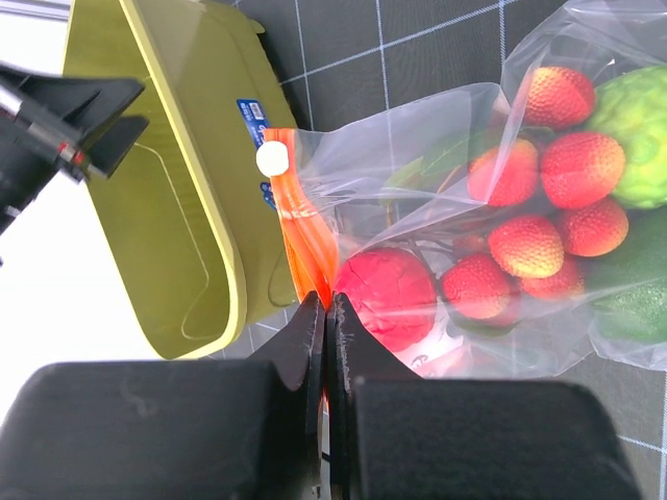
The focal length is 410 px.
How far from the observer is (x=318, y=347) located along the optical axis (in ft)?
0.304

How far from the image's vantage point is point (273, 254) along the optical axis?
1.159ft

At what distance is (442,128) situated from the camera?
331 mm

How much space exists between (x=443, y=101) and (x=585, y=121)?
11.1 cm

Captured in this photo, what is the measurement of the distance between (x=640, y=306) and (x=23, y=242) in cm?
81.3

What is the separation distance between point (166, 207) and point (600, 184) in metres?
0.515

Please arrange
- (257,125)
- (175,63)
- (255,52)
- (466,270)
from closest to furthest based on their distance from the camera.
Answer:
(466,270) → (175,63) → (257,125) → (255,52)

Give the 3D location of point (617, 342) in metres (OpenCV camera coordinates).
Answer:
(0.195, 0.064, 0.279)

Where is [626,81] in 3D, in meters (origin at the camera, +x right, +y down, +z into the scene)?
(0.178, -0.102, 0.246)

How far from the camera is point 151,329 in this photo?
1.621ft

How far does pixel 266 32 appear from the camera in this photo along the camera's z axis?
0.463 m

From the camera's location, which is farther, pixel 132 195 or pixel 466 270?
pixel 132 195

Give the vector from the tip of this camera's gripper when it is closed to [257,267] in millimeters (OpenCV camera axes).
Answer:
(-61, -4, 187)

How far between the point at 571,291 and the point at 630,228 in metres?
0.053

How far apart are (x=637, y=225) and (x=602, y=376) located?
0.395 feet

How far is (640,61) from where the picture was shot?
24.4 centimetres

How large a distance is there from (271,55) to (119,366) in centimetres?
49.3

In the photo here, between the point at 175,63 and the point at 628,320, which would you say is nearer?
the point at 628,320

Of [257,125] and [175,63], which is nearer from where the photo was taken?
[175,63]

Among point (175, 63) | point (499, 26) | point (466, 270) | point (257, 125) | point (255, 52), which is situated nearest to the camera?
point (466, 270)

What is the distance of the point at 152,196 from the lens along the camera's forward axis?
0.565 metres

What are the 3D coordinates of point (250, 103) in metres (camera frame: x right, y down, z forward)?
(-0.082, -0.141, 0.392)

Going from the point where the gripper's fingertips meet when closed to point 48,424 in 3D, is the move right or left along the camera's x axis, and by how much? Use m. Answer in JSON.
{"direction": "left", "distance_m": 0.019}

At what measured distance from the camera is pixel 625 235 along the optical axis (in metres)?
0.256

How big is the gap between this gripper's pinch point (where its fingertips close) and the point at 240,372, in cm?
11.6

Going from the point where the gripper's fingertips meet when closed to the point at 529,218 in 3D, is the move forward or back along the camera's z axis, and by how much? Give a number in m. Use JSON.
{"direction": "forward", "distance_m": 0.105}

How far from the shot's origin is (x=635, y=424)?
295 millimetres
